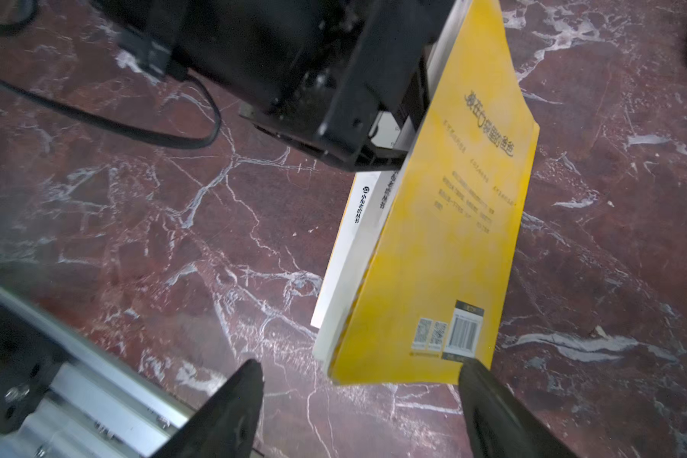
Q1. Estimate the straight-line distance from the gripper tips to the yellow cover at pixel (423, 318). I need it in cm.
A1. Roughly 6.6 centimeters

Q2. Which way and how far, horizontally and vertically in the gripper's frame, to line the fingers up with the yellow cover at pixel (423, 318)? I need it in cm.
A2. Right: 3.6 centimeters, down: 2.5 centimeters

